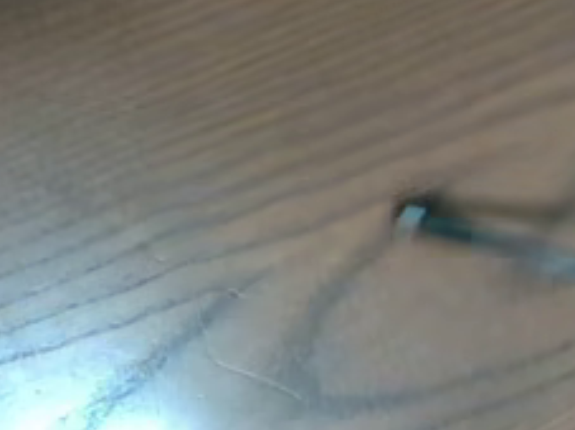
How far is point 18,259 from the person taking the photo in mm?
242

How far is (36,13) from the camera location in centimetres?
23.7

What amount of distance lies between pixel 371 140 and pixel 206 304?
0.078 m

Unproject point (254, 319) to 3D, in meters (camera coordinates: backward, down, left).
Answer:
(-0.275, 0.035, 0.012)

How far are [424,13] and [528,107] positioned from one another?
0.172 ft

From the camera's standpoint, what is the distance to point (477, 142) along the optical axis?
30.1 cm

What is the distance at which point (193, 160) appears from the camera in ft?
0.855

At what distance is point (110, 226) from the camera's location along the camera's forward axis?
0.828 feet

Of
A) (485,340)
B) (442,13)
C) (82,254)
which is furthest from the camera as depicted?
(485,340)

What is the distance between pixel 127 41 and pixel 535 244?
0.165 m

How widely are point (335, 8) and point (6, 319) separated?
145mm

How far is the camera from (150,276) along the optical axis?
0.851ft

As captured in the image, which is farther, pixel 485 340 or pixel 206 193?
pixel 485 340

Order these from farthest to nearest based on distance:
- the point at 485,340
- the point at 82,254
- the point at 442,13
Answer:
the point at 485,340
the point at 442,13
the point at 82,254

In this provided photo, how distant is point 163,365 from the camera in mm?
264

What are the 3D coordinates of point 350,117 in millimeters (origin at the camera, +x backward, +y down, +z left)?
(-281, -32, -20)

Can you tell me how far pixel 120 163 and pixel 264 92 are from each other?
0.052 meters

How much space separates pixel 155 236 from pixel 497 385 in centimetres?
14.2

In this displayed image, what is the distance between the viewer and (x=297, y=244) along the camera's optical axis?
0.912ft

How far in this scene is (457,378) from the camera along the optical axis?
308 mm

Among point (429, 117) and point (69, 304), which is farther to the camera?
point (429, 117)

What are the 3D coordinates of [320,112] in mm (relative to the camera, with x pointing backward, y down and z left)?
(-276, -34, -10)

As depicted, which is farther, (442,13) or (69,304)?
(442,13)
